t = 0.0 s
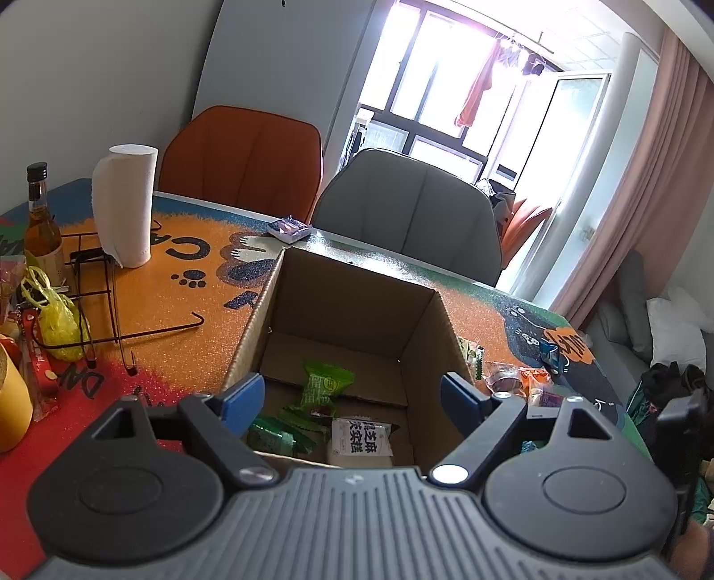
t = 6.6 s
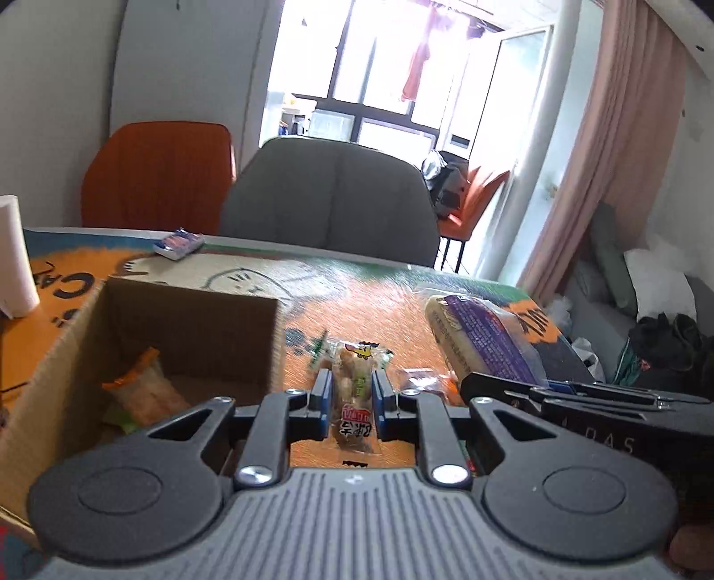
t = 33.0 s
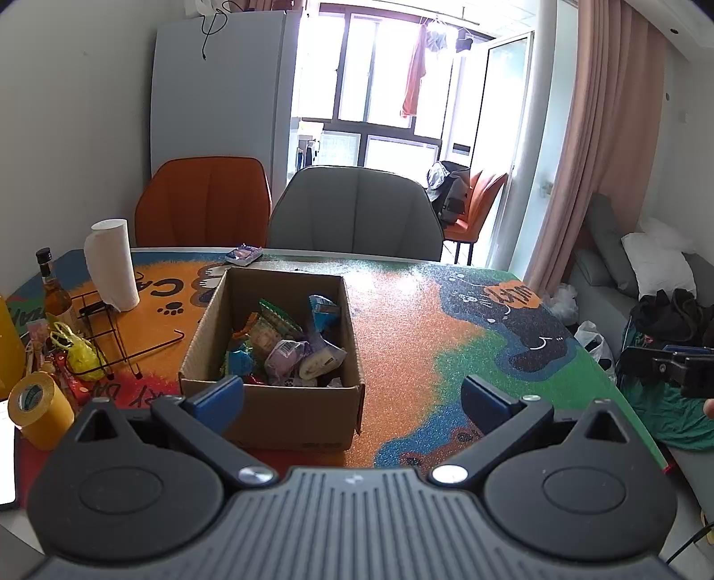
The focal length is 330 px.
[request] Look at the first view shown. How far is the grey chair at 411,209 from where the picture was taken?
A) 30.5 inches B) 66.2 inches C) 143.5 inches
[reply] A) 30.5 inches
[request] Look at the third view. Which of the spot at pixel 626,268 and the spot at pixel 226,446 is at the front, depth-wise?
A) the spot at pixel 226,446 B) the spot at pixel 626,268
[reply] A) the spot at pixel 226,446
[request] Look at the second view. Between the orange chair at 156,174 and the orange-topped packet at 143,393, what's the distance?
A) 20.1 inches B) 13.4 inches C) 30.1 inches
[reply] C) 30.1 inches
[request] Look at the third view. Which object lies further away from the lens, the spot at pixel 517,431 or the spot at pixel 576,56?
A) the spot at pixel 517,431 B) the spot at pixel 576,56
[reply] B) the spot at pixel 576,56
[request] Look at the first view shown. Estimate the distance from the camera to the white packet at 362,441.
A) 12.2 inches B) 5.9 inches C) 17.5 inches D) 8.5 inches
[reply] D) 8.5 inches
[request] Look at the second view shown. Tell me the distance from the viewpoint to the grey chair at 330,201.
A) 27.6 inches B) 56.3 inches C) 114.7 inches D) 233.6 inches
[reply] A) 27.6 inches
